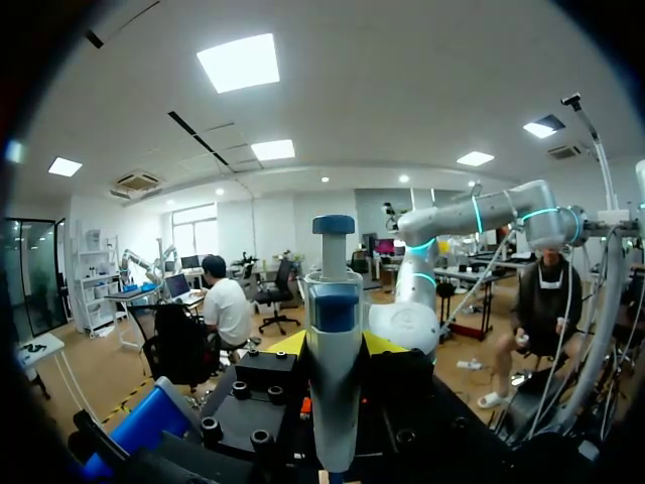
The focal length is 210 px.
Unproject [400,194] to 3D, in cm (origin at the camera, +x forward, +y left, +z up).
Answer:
(561.8, -189.5, 162.9)

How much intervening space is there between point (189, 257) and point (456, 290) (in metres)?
6.507

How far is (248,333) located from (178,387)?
0.941m

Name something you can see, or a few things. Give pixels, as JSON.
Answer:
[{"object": "pipette", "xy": [333, 301]}]

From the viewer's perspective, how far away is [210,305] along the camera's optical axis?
151.2cm

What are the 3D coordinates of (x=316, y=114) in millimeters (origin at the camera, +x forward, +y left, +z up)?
(2102, 181, 1597)

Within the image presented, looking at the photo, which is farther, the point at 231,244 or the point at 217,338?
the point at 231,244

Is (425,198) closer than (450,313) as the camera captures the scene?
No

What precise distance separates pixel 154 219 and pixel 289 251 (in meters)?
4.085

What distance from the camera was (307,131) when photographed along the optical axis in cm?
249.9

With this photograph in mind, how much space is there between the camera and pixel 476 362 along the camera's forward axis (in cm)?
143.8

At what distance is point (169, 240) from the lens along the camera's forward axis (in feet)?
15.598

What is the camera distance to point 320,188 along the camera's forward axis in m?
5.143

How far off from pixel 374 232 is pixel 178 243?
211.80 inches

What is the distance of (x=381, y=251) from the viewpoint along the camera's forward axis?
5.305 m

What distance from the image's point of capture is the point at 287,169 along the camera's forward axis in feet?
11.833

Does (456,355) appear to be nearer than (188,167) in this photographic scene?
Yes

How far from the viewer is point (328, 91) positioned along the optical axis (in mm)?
1673
